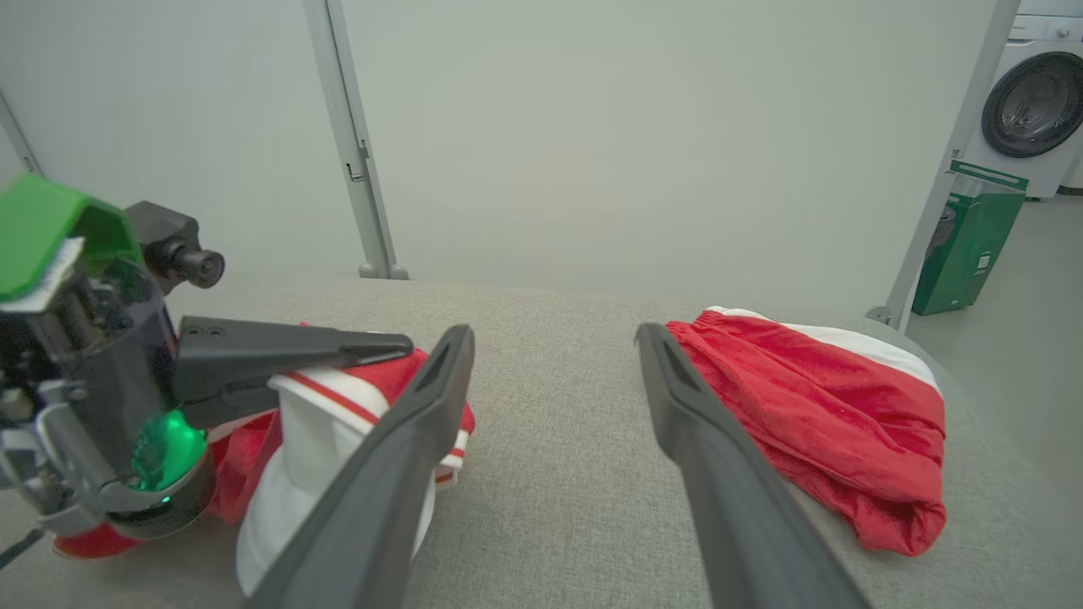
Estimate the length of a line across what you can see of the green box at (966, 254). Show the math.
Actual size ≈ 38.6 cm
Edge pixels: (951, 310), (991, 170)
Size in pixels = sqrt((991 - 951)^2 + (310 - 170)^2) = 146 px
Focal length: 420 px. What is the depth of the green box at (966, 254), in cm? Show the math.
Distance = focal length * actual size / size in pixels = 420 * 38.6 / 146 = 111.0 cm
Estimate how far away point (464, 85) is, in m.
0.666
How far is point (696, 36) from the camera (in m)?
0.550
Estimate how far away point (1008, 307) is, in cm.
118.0
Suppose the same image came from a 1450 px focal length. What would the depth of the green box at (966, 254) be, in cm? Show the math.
Distance = focal length * actual size / size in pixels = 1450 * 38.6 / 146 = 383.4 cm
